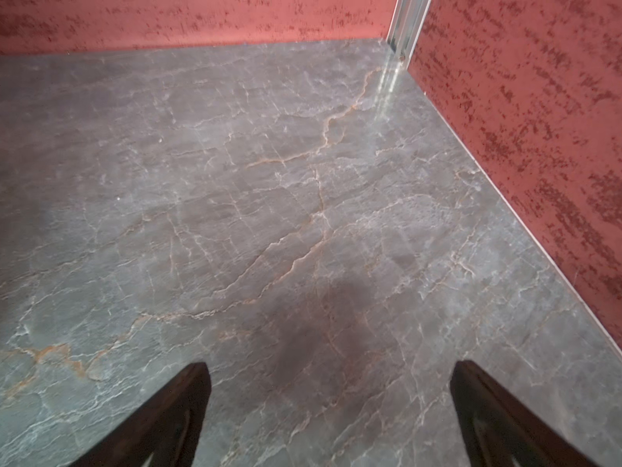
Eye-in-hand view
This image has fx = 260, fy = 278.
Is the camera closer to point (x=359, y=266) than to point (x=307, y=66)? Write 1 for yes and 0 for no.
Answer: 1
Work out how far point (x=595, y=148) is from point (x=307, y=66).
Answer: 11.8 in
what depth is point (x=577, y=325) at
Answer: 7.3 in
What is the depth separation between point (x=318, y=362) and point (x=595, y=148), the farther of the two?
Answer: 1.9 in
